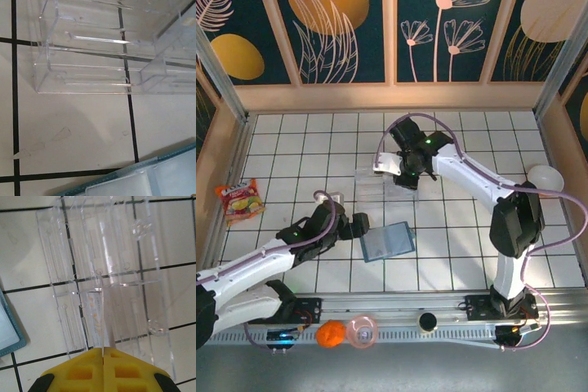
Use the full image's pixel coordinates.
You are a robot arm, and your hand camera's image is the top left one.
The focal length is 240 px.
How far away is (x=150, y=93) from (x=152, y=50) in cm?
4.4

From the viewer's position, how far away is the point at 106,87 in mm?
209

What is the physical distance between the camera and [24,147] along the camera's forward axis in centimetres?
16.2

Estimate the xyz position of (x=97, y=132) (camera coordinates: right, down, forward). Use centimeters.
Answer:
(0.0, 2.8, 19.4)

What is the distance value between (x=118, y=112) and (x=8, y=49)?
101mm

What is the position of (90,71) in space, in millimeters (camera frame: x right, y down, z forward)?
(-7, -22, 206)

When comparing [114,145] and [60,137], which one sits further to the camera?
[114,145]

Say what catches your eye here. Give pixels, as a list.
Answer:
- clear tray [85, 60]

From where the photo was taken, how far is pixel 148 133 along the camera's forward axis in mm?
218

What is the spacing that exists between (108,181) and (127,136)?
0.046 meters

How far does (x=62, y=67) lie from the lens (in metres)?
0.194

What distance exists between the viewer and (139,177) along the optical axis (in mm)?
190

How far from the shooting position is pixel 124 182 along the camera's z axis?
0.601ft

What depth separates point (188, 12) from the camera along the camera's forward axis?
18.9cm

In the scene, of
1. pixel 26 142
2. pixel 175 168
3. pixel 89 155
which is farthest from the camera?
pixel 175 168

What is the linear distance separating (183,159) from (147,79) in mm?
77

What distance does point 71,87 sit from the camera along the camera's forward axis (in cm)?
19.3

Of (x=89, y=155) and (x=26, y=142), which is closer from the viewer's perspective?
(x=26, y=142)
